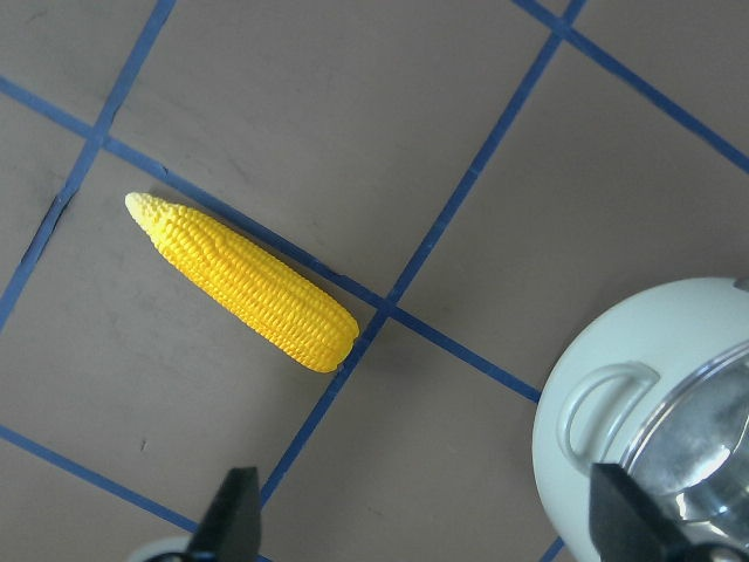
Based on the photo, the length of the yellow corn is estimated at 18.2 centimeters.
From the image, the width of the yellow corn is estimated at 4.5 centimeters.
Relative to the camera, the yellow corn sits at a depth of 36.6 centimeters.
